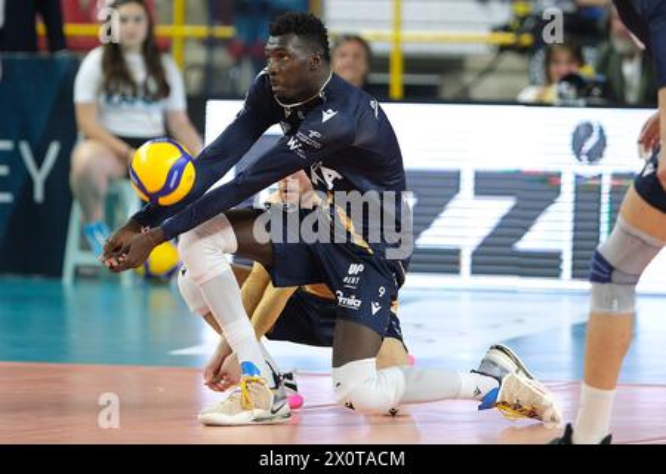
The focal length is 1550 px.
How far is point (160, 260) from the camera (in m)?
11.188
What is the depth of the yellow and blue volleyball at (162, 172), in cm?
585.5
